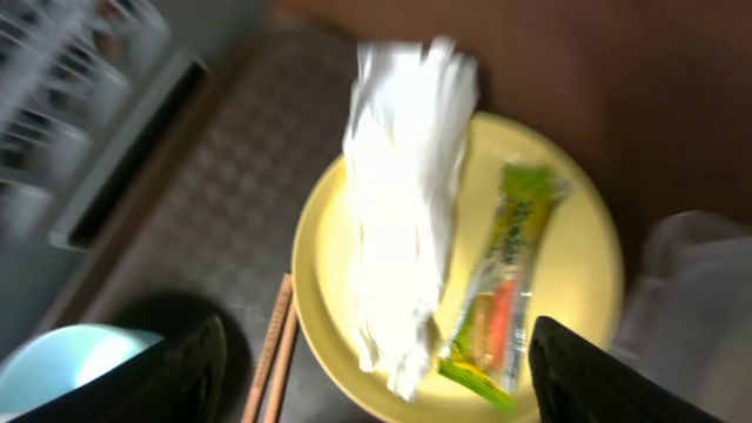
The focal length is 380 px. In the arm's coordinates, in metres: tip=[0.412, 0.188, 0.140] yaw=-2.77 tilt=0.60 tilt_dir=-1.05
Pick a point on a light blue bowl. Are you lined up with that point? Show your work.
Light blue bowl: pixel (79, 351)
Going straight down, the gripper lands at: (395, 304)
Gap right in the image: about -0.183 m
Gap up in the image: about -0.029 m
Image right, in the arm's axes = (cos(yaw), sin(yaw)) = (cos(-2.77), sin(-2.77)) = (-0.932, -0.363)
Image up, in the arm's axes = (-sin(yaw), cos(yaw)) = (0.363, -0.932)
Move = gap right * image right + gap up * image up = -0.183 * (-0.932, -0.363) + (-0.029) * (0.363, -0.932) = (0.160, 0.093) m
Goal = tip + move = (0.412, 0.188) + (0.160, 0.093) = (0.572, 0.281) m
Length of the move = sqrt(0.160^2 + 0.093^2) = 0.185 m
Lined up (within 0.02 m)? 0.185 >= 0.02, so no
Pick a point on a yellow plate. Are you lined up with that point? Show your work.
Yellow plate: pixel (578, 266)
Going straight down, the gripper lands at: (395, 304)
Gap right in the image: about 0.107 m
Gap up in the image: about 0.023 m
Image right, in the arm's axes = (cos(yaw), sin(yaw)) = (cos(-2.77), sin(-2.77)) = (-0.932, -0.363)
Image up, in the arm's axes = (-sin(yaw), cos(yaw)) = (0.363, -0.932)
Move = gap right * image right + gap up * image up = 0.107 * (-0.932, -0.363) + 0.023 * (0.363, -0.932) = (-0.091, -0.060) m
Goal = tip + move = (0.412, 0.188) + (-0.091, -0.060) = (0.321, 0.128) m
Length of the move = sqrt((-0.091)^2 + (-0.060)^2) = 0.109 m
Lined up (within 0.02 m)? 0.109 >= 0.02, so no
